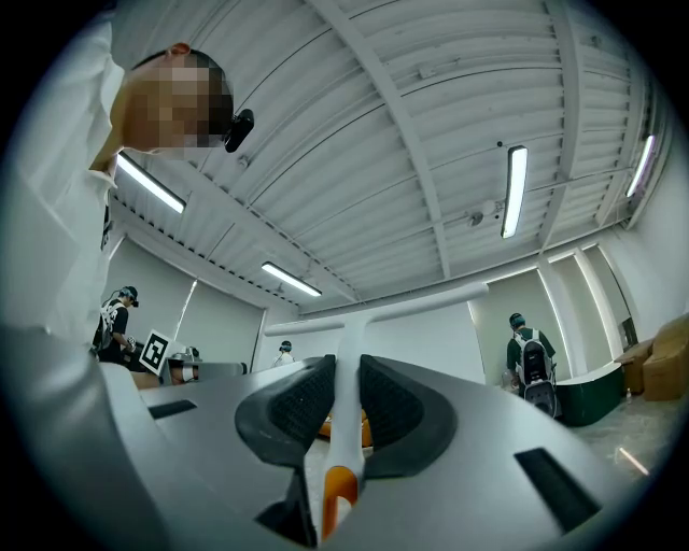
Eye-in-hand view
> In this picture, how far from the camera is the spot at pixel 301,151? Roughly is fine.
It's about 127 centimetres away.
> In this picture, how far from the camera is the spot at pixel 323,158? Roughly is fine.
It's about 135 centimetres away.
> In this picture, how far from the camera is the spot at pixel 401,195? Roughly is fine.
It's about 166 centimetres away.
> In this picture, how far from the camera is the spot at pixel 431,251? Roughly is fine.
It's about 245 centimetres away.
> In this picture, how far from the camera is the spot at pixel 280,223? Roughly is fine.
It's about 205 centimetres away.
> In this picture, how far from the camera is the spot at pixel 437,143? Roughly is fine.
It's about 114 centimetres away.
